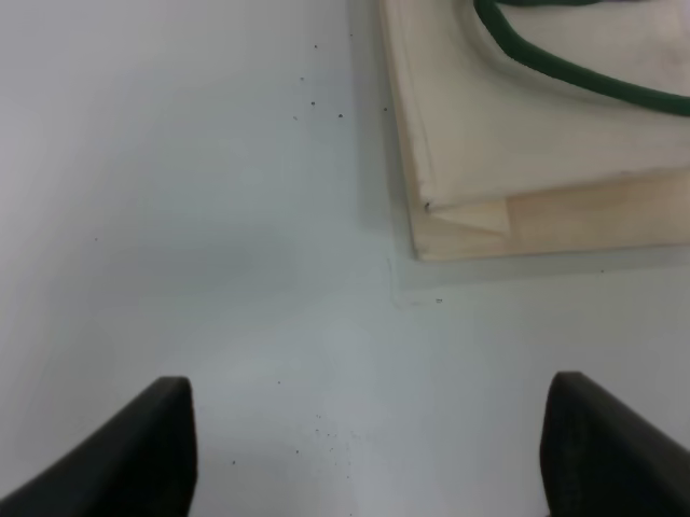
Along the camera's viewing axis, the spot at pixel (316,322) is 14.1 inches out.
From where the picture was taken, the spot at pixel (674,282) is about 14.5 inches away.
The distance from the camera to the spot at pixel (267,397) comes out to 13.2 inches.
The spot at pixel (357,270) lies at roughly 14.7 inches from the camera.
